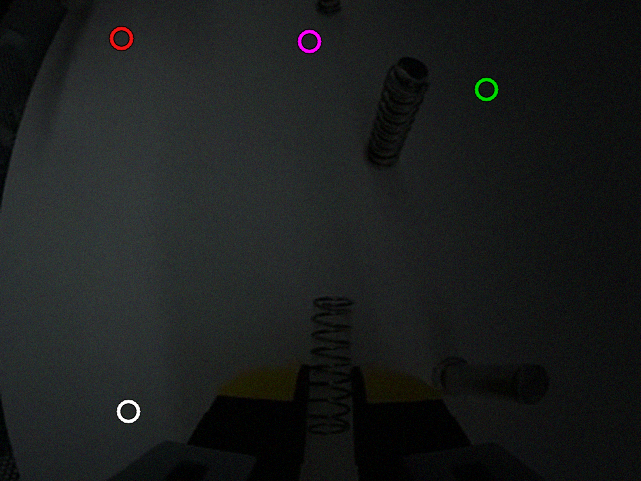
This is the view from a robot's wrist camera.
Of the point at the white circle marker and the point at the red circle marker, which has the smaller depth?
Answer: point at the white circle marker
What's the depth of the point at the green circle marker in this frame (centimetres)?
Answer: 17.8
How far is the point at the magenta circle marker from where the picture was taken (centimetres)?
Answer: 18.3
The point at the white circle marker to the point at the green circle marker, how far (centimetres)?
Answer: 25.2
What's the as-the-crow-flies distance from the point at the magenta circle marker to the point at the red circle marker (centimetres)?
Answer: 13.7
